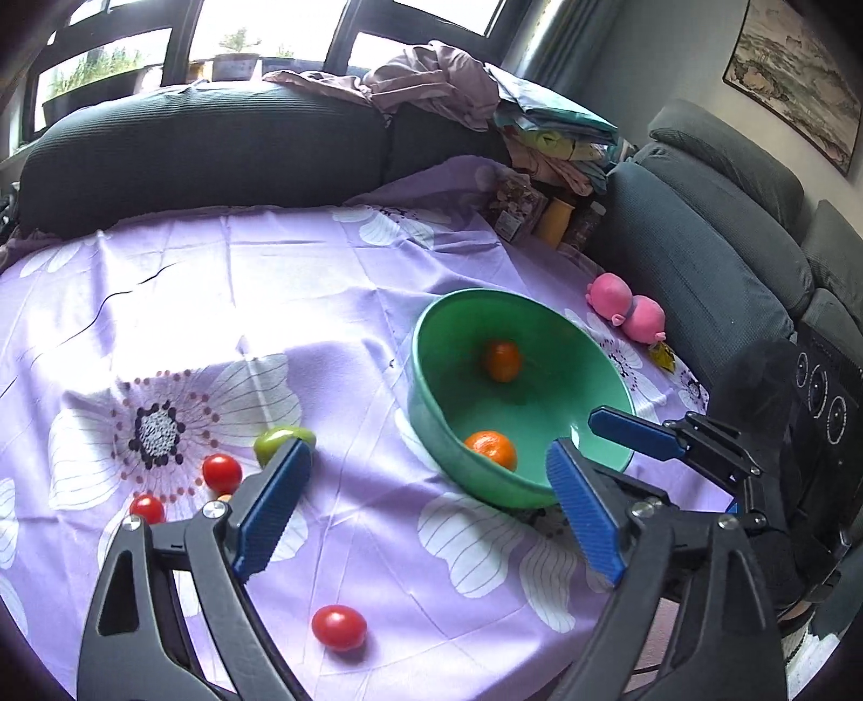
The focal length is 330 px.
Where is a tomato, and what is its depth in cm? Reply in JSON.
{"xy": [223, 473], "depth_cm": 17.2}
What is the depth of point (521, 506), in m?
0.198
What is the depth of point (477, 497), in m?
0.207
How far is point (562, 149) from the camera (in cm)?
58.1
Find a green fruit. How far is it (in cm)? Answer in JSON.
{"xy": [271, 439], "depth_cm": 19.2}
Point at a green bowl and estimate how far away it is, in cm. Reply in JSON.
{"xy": [567, 376], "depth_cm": 32.1}
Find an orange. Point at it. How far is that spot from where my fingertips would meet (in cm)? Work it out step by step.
Where the fingertips would meet: pixel (432, 439), depth ≈ 13.1 cm
Orange: pixel (490, 444), depth ≈ 23.1 cm
Forward = object depth - fingertip depth = 23.1 - 13.1 = 10.0 cm
Right of the fingertips ≈ 4.2 cm
Down from the fingertips ≈ 3.1 cm
Straight-line distance = √(forward² + right² + down²) = √(10.0² + 4.2² + 3.1²) = 11.3 cm
